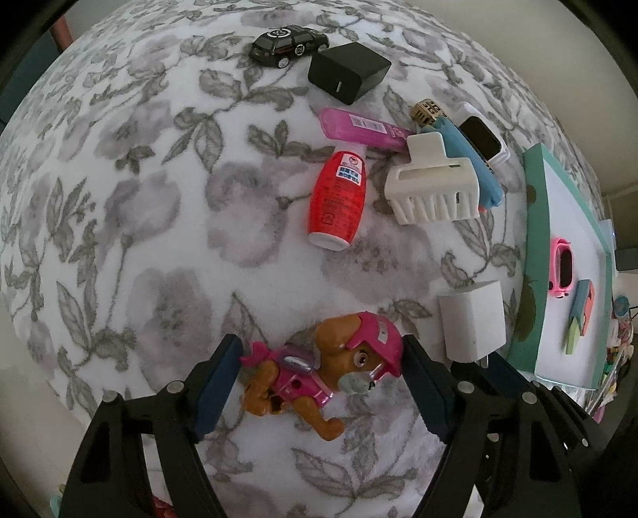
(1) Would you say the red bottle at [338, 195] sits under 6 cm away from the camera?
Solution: No
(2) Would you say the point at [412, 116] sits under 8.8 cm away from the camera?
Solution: No
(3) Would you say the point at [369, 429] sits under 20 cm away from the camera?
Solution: Yes
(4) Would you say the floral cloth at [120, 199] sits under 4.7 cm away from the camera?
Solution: No
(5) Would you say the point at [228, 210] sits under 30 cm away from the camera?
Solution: Yes
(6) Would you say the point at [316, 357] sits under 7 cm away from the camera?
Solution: No
